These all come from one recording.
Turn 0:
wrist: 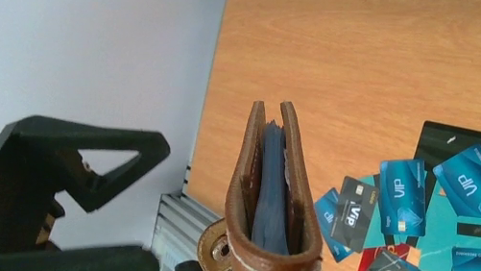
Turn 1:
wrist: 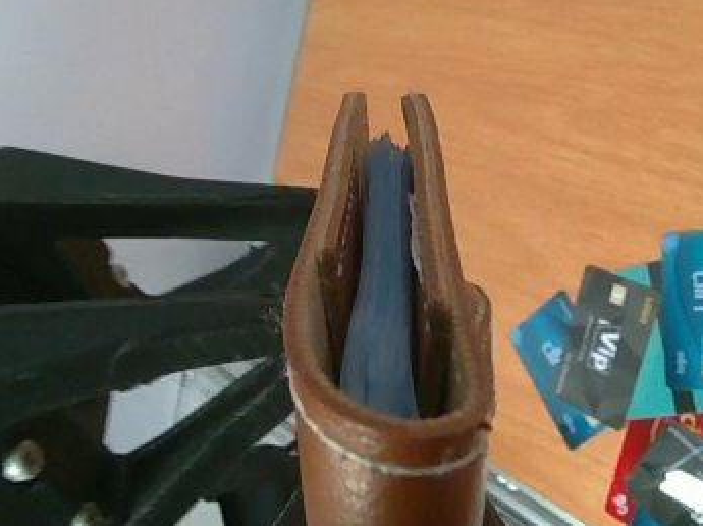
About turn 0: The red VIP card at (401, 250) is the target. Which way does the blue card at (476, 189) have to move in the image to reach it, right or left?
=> Left
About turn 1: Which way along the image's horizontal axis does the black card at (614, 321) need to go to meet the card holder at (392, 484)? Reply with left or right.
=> Left
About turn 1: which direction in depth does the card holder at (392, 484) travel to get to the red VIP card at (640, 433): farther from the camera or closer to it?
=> Farther
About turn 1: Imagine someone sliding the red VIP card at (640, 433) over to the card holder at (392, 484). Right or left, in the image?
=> Left
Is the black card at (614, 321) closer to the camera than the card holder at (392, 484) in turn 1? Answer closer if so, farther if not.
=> Farther
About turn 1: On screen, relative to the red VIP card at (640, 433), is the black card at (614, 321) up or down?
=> Up
